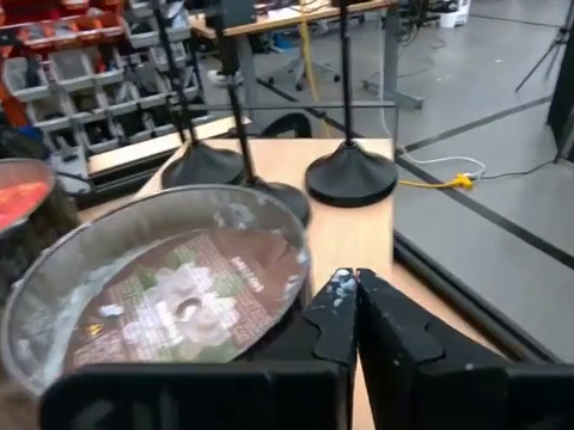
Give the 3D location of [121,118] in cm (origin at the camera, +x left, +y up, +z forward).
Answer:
(94.1, 54.9, 227.0)

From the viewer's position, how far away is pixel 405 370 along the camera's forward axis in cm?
5.9

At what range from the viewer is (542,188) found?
1.968m

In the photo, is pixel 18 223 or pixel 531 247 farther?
pixel 531 247

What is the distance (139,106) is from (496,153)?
7.165 ft

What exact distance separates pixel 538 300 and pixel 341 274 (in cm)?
161.0

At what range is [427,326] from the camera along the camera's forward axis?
0.067 m

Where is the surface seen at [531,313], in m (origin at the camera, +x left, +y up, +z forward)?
(-0.889, -0.359, 1.330)

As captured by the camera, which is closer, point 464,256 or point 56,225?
point 56,225

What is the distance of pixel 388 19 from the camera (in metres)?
3.026

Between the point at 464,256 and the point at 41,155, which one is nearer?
the point at 41,155

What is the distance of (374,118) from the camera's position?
302.3 centimetres

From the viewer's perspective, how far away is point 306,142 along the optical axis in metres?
0.341

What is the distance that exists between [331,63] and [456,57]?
1.484 metres

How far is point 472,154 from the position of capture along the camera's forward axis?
93.20 inches

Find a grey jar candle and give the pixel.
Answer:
(169, 305)

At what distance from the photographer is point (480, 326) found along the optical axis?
0.329 meters

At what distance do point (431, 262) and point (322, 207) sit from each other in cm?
18.2
